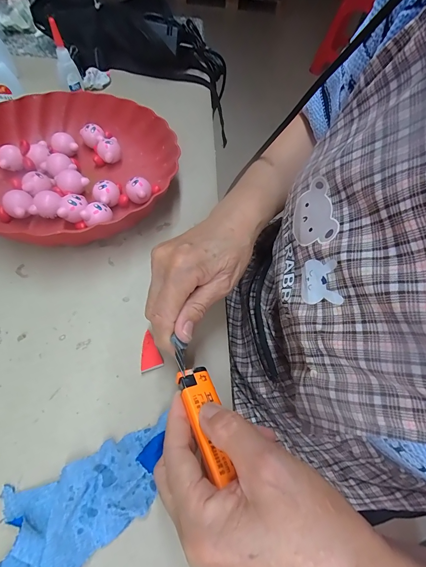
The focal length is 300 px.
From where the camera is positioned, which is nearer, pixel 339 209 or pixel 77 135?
pixel 339 209

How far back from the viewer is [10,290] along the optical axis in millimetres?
282

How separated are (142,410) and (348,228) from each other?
204 millimetres

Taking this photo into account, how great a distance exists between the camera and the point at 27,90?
520 millimetres

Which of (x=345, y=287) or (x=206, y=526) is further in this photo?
(x=345, y=287)

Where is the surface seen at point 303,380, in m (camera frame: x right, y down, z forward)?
(0.065, 0.070, 0.212)

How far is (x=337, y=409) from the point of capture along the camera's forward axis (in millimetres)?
188

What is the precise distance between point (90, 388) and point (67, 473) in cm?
5.9

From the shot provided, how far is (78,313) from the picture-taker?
27.3 centimetres

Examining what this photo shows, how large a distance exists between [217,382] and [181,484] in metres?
0.105

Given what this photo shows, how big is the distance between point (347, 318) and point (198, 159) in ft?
1.101

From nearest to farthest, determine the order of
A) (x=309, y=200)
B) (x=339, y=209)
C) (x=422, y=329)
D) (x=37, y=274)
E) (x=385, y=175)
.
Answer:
1. (x=422, y=329)
2. (x=385, y=175)
3. (x=339, y=209)
4. (x=309, y=200)
5. (x=37, y=274)

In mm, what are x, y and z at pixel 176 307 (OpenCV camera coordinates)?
(-26, 17, 216)

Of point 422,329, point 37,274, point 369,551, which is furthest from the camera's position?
point 37,274

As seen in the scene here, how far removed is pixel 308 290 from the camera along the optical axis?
0.711 ft

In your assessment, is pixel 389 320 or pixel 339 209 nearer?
pixel 389 320

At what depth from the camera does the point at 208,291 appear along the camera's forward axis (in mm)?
231

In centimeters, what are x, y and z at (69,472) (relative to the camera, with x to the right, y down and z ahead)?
(-9.7, 12.8, 20.0)

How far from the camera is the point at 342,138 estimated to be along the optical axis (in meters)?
0.218

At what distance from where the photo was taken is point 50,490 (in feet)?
0.646

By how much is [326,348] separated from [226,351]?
0.331ft

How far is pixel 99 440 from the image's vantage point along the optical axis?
0.726ft

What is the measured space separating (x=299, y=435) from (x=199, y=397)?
0.525ft
